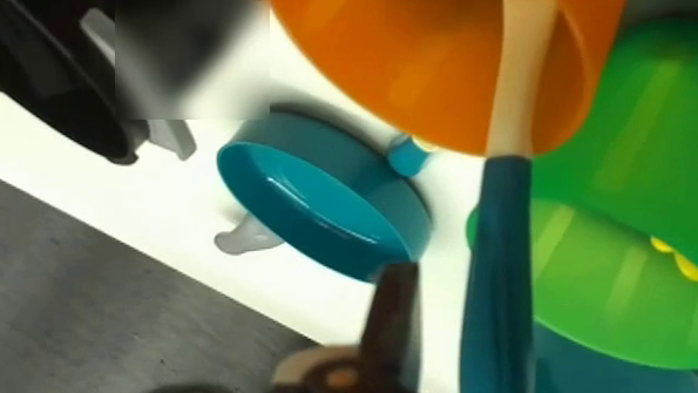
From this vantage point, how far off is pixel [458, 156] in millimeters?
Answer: The camera sees pixel [458, 156] at a depth of 373mm.
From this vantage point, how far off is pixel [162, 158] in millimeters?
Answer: The camera sees pixel [162, 158] at a depth of 562mm.
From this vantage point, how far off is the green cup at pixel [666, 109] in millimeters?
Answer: The camera sees the green cup at pixel [666, 109] at a depth of 211mm.
